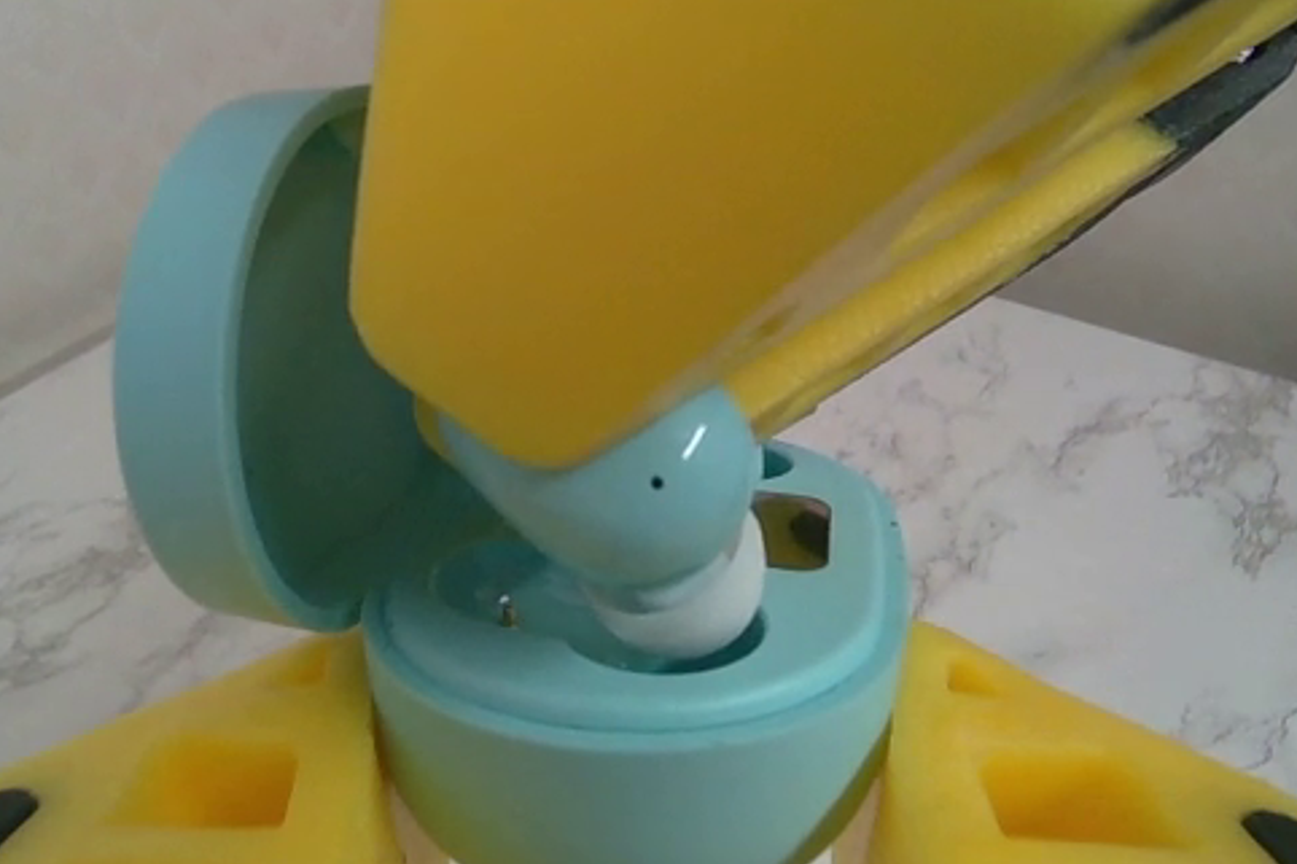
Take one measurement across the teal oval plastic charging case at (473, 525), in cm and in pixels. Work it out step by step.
Real span ≈ 5.9 cm
Edge pixels: (130, 259), (849, 816)
Span in pixels = √((849 − 130)² + (816 − 259)²) = 910 px
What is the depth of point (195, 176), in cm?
6.6
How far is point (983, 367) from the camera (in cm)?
62.2
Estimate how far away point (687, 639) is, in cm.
6.8
